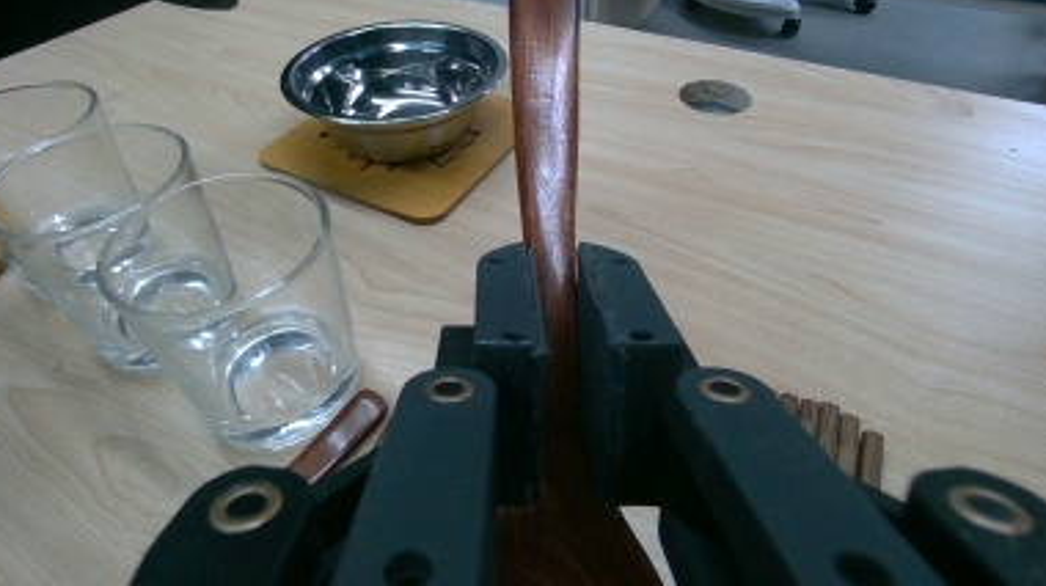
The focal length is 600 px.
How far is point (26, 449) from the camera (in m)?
0.235
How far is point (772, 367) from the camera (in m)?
0.252
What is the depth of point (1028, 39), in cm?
176.9
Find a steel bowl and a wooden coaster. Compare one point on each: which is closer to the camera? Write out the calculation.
Steel bowl: at (392, 81), depth ≈ 39.1 cm
Wooden coaster: at (417, 191), depth ≈ 34.3 cm
Compare the depths: 34.3 < 39.1
Closer to the camera: wooden coaster
